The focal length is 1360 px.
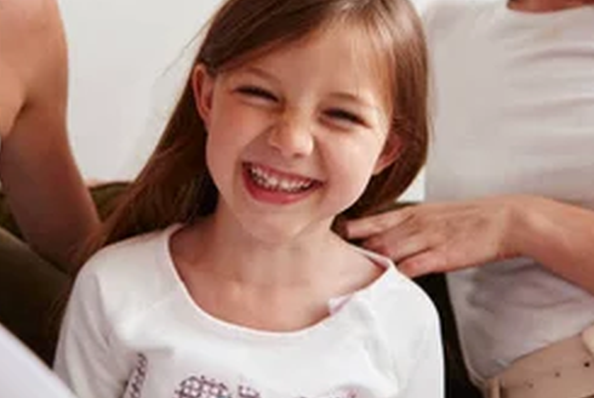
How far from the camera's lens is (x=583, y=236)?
118 centimetres

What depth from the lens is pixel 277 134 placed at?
3.63 ft

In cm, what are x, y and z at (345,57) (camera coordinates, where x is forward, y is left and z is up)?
(114, -4, 12)

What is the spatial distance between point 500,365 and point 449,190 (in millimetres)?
175

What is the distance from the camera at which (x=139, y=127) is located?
1723 millimetres

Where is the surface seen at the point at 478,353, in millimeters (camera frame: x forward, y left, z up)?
(1313, -174, -147)

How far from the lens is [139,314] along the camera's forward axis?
44.2 inches

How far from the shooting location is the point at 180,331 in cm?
111

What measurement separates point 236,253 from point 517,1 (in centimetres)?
45

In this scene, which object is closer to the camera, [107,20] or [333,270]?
[333,270]

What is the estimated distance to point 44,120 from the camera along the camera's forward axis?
1243mm

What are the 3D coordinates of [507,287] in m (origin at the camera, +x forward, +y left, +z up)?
(1.28, -0.20, -0.08)

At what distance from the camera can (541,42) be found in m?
1.33

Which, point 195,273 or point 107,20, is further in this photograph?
point 107,20

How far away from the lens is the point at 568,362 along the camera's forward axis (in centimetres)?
120

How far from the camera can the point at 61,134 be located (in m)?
1.27

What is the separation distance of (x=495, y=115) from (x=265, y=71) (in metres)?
0.29

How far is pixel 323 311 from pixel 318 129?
0.16m

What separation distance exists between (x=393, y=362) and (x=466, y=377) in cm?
31

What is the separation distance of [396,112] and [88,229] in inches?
12.9
